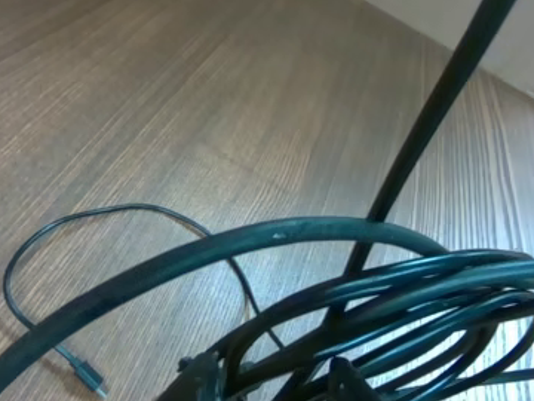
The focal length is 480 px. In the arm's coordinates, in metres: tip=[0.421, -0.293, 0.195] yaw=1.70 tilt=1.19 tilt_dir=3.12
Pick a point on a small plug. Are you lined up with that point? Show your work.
Small plug: pixel (85, 370)
Going straight down, the gripper lands at: (268, 383)
Offset right in the picture ≈ -0.043 m
Offset up in the picture ≈ 0.071 m
Picture right, in the arm's axes = (cos(yaw), sin(yaw)) = (cos(1.70), sin(1.70)) = (-0.129, 0.992)
Picture up, in the arm's axes = (-sin(yaw), cos(yaw)) = (-0.992, -0.129)
Move = offset right · picture right + offset up · picture up = -0.043 · (-0.129, 0.992) + 0.071 · (-0.992, -0.129) = (-0.065, -0.052) m
Target = tip + move = (0.421, -0.293) + (-0.065, -0.052) = (0.356, -0.345) m
Distance to move = √((-0.065)² + (-0.052)²) = 0.083 m
Lined up (within 0.02 m)? 0.083 ≥ 0.02, so no
